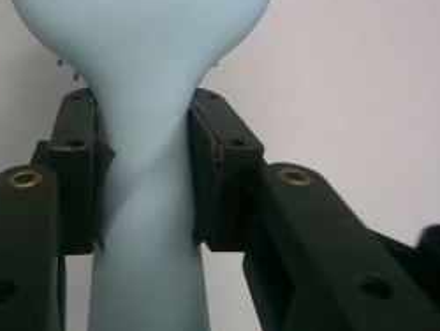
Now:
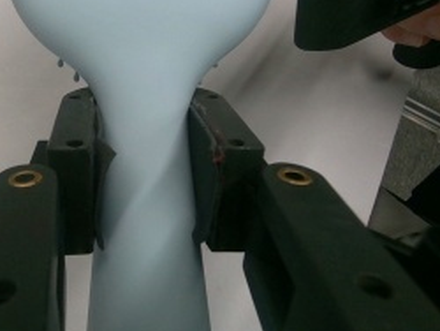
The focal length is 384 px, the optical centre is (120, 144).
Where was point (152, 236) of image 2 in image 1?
moved
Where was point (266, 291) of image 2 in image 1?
on the gripper
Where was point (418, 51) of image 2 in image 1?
out of view
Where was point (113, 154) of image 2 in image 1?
moved
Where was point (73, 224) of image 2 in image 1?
on the gripper
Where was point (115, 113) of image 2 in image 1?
moved
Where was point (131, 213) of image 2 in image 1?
moved
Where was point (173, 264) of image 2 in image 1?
moved
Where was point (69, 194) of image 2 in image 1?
on the gripper
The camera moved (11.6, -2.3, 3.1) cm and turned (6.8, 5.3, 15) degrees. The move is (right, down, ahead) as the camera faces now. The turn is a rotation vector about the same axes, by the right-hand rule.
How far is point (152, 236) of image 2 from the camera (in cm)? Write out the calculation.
Match in image 1: it moved, so can't triangulate
Estimated depth ≈ 8.2 cm
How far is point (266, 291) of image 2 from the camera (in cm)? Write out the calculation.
Match in image 1: it moves with the camera, so can't triangulate
Estimated depth ≈ 7.0 cm
